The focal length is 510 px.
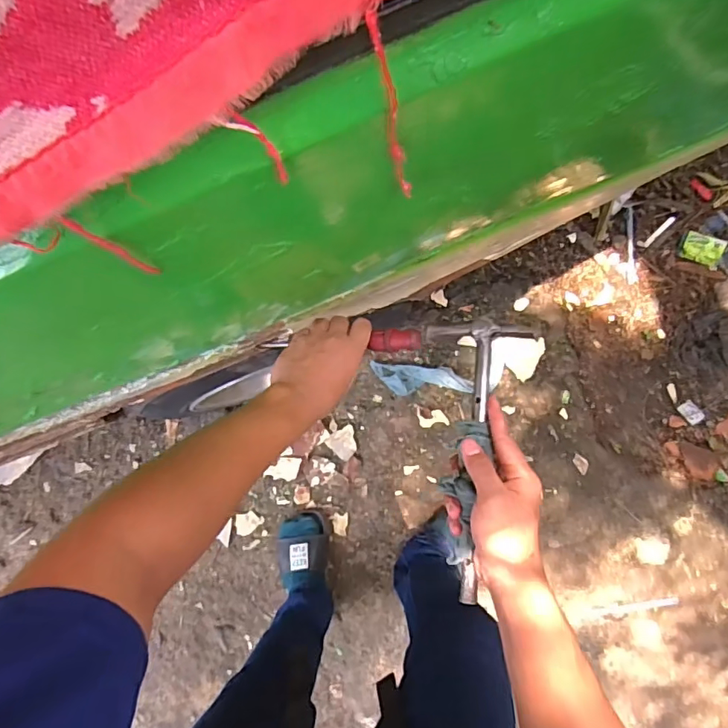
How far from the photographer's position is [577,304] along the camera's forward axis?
1.134m

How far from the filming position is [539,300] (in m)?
1.129

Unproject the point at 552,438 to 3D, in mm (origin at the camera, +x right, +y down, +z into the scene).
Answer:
(410, 161, 1110)

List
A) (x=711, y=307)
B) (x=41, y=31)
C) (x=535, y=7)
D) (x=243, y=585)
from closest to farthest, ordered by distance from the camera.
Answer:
(x=41, y=31), (x=535, y=7), (x=711, y=307), (x=243, y=585)

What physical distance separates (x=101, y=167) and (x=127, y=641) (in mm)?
226

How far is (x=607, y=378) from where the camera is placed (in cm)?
112.0

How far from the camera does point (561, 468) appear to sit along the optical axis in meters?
1.108

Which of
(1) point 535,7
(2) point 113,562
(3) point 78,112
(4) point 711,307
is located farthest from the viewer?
(4) point 711,307

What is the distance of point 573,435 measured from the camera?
3.640ft

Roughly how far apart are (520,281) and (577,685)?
2.914ft

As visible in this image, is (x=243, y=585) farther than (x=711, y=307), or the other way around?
(x=243, y=585)

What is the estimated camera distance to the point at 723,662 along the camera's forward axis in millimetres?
1067

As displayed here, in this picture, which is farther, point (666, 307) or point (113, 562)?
point (666, 307)

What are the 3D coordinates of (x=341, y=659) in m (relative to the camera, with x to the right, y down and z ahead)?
(-0.051, 0.671, 1.160)

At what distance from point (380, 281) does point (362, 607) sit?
881 mm

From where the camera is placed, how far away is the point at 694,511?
107.0 cm

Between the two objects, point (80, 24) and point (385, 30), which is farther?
point (385, 30)

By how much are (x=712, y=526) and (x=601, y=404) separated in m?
0.329

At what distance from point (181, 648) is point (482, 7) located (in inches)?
53.98

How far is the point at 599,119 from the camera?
35.2 centimetres

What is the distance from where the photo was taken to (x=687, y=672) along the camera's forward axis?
3.514 feet

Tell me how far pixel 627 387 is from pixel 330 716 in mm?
1003

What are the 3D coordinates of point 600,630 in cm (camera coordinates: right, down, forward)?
(50.5, 57.0, 109.3)
